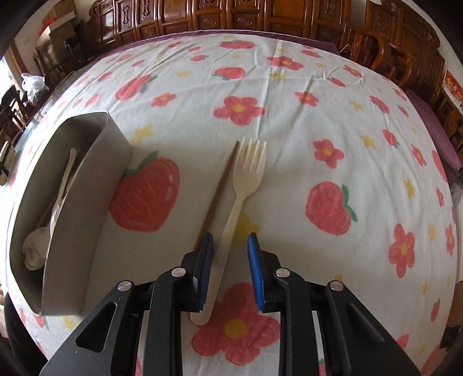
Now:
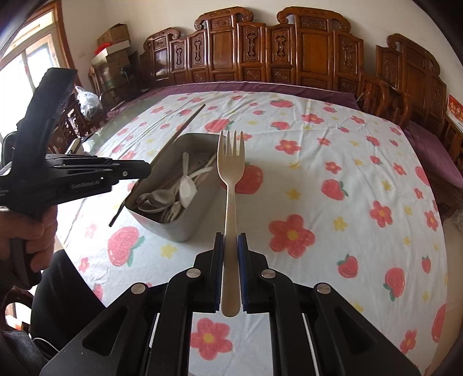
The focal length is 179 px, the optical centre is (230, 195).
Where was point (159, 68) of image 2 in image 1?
[106, 32]
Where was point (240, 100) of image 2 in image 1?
[177, 47]
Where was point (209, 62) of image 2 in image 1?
[159, 15]
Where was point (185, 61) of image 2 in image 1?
[133, 18]
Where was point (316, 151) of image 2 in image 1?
[294, 116]
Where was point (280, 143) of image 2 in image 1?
[224, 104]
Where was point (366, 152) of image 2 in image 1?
[375, 122]
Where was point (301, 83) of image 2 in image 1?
[270, 29]
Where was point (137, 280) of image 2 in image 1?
[59, 348]
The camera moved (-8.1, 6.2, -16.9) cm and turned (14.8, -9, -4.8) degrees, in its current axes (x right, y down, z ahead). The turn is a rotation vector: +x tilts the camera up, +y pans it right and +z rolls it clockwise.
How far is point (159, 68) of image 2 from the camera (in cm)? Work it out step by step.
In image 1: (106, 32)
Lens distortion: too large to triangulate
Depth: about 137.7 cm
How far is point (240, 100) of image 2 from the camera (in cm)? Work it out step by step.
In image 1: (177, 47)
Lens distortion: too large to triangulate
Depth: about 58.3 cm
